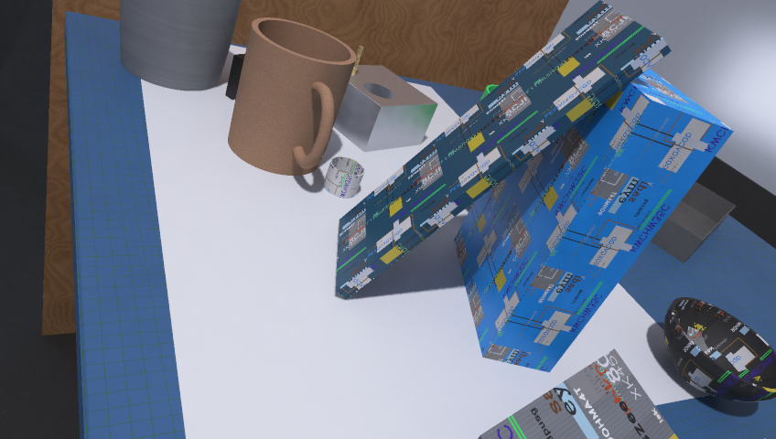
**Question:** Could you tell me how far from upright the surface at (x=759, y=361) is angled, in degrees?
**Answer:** Approximately 22 degrees.

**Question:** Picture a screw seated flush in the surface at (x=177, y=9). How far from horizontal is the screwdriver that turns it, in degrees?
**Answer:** Approximately 1 degree.

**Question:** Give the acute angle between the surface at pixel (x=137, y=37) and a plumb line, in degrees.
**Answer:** Approximately 4 degrees.

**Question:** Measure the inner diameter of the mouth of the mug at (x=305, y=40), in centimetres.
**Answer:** Approximately 7.8cm.

